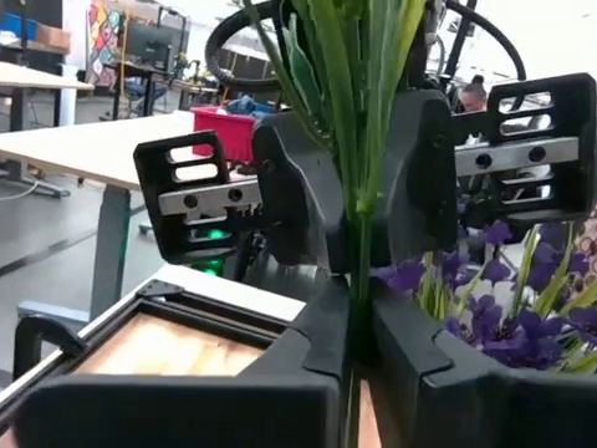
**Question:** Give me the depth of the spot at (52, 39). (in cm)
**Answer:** Approximately 408 cm.

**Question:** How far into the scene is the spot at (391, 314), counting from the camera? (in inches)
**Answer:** The spot at (391, 314) sits about 3 in away.

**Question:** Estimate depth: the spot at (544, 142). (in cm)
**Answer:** It's 15 cm away.

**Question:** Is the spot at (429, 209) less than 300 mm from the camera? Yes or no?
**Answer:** Yes.

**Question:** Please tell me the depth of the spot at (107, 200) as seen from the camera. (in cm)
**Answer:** Roughly 160 cm.

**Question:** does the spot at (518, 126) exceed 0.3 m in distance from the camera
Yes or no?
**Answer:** No.

